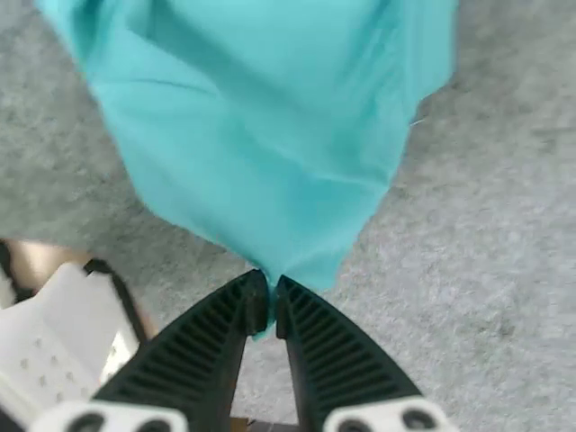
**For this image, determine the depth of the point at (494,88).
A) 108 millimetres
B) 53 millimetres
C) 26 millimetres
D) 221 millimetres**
D) 221 millimetres

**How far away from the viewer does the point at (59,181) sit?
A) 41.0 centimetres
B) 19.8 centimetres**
B) 19.8 centimetres

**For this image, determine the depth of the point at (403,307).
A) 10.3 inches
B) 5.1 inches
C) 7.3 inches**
A) 10.3 inches

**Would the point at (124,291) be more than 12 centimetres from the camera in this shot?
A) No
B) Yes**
B) Yes

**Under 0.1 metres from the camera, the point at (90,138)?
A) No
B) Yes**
A) No

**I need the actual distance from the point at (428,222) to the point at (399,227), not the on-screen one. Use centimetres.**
1.9 centimetres

